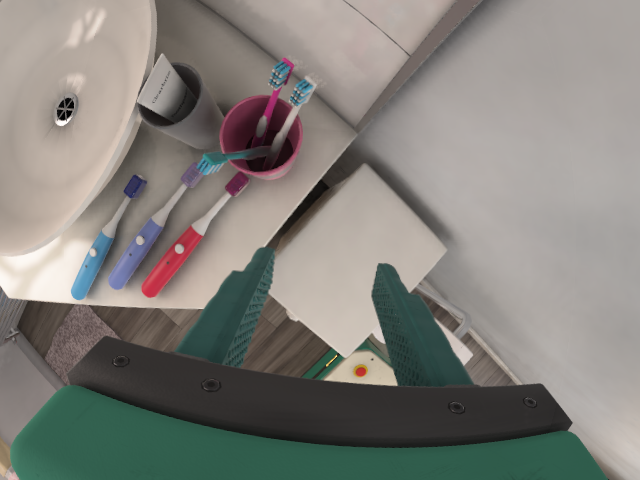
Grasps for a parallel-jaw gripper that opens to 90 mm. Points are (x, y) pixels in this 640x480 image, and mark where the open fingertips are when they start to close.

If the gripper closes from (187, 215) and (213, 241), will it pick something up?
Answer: Yes

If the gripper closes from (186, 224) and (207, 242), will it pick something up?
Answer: Yes

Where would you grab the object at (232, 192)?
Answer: [[182, 224], [206, 248]]

